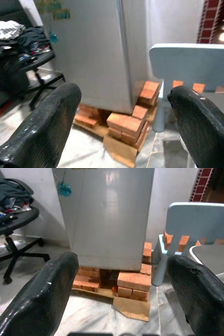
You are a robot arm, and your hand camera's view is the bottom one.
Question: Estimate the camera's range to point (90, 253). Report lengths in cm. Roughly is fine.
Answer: Point (90, 253) sits about 89 cm away.

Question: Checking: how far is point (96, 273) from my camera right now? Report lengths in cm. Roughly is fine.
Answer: 104 cm, roughly.

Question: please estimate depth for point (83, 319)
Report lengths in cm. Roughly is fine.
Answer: That's 87 cm.

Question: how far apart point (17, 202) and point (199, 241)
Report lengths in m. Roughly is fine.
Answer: About 1.27 m apart.

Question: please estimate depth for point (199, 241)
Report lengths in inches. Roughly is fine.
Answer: That's 32 in.

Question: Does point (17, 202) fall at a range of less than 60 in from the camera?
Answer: Yes

